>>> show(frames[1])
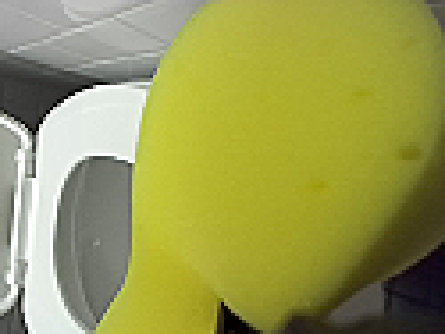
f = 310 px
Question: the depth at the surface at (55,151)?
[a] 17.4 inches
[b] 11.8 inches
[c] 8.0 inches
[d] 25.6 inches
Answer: [a]

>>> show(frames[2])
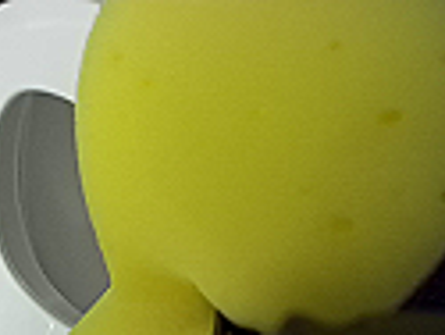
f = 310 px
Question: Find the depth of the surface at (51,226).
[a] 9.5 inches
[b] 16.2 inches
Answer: [b]

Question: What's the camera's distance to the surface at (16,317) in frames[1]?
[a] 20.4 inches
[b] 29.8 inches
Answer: [b]

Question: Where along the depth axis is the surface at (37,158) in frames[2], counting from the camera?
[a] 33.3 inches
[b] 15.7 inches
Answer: [b]

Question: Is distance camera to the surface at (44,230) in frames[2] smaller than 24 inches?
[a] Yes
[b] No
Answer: [a]

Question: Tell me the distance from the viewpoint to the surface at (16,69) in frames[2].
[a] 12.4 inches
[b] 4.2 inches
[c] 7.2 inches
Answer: [a]

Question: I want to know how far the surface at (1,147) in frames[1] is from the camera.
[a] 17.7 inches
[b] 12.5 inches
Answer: [a]

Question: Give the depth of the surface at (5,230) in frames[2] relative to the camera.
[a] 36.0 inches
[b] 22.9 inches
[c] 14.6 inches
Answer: [c]

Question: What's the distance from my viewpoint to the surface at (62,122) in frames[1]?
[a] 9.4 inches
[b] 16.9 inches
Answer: [b]

